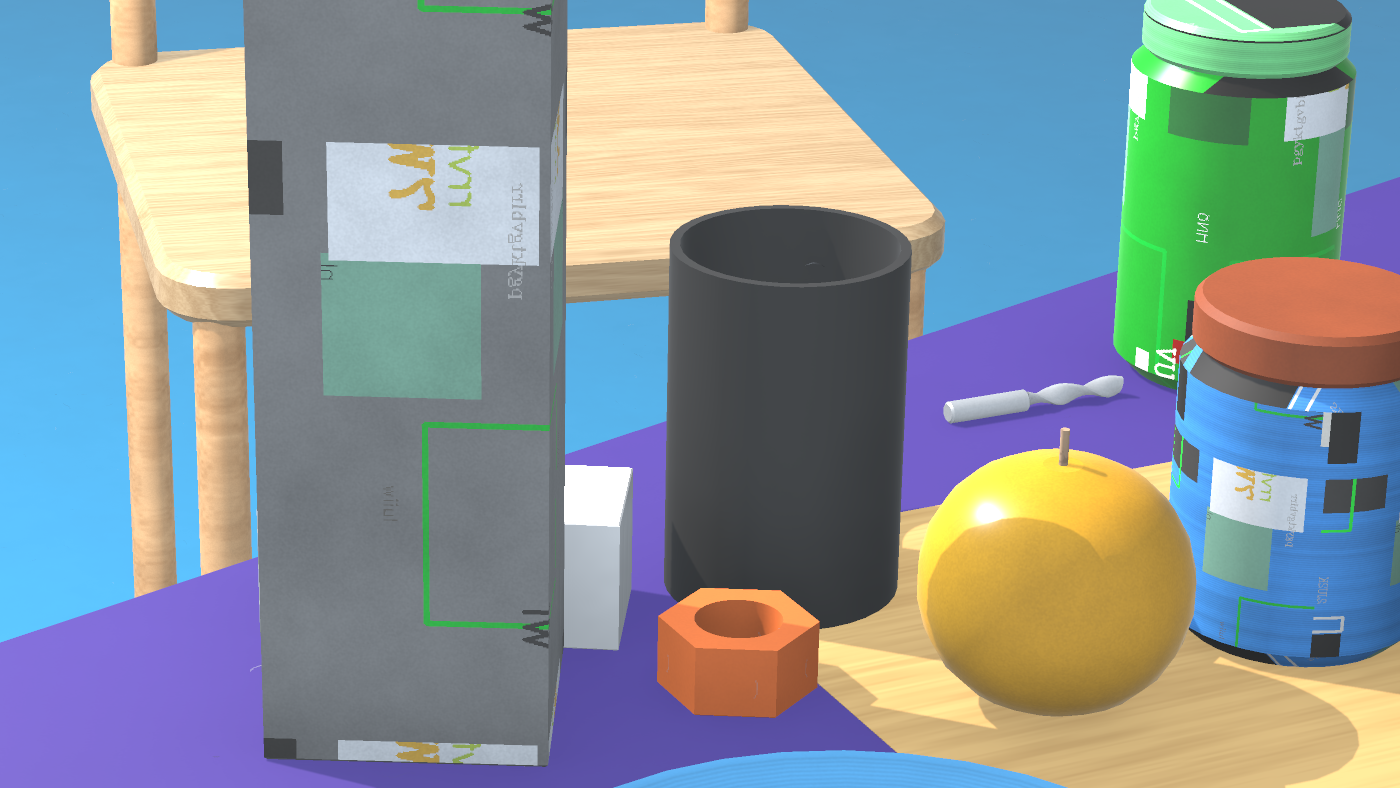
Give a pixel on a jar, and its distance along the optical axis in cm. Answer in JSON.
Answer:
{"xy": [1292, 460], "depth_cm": 101.7}

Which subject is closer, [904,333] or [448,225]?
[448,225]

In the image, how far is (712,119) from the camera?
87.35 inches

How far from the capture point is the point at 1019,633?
97.9 centimetres

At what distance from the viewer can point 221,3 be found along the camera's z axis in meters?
4.067

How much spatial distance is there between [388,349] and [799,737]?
0.161 meters

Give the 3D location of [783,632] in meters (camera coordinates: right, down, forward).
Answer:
(0.023, 0.065, 1.014)

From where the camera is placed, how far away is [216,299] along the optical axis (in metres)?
1.957

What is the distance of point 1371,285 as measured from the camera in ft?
3.432

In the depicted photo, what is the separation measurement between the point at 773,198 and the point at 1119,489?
110.6 centimetres

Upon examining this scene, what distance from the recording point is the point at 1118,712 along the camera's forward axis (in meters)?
1.018

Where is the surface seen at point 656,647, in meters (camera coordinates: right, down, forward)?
(-0.012, 0.072, 1.051)

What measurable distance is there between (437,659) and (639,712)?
6.9 cm

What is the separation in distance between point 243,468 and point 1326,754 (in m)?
1.089

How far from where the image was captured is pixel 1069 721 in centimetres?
101.2

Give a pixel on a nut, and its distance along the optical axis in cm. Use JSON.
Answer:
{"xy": [738, 652], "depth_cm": 100.4}

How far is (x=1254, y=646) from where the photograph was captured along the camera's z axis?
1.041 meters

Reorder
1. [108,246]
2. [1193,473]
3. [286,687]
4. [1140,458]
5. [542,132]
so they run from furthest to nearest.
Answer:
[108,246] → [1140,458] → [1193,473] → [286,687] → [542,132]

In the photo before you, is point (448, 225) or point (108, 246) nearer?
point (448, 225)
